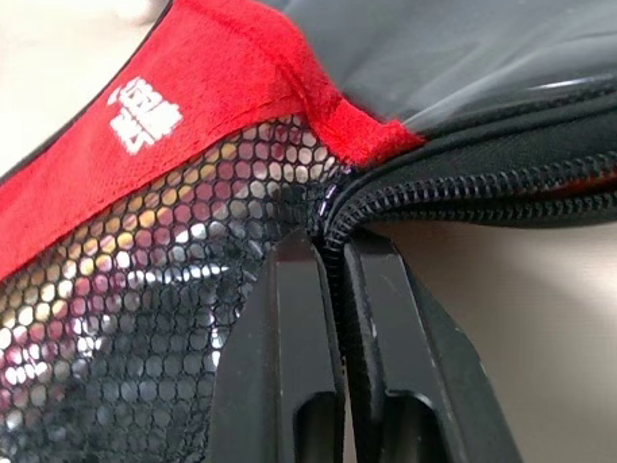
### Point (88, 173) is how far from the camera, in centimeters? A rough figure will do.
12 centimeters

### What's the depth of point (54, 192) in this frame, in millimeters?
123 millimeters

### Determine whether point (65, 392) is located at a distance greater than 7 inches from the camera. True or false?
False

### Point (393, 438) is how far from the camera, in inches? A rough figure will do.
3 inches

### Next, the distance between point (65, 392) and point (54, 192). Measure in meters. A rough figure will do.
0.05 meters

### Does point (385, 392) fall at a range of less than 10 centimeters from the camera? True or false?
True

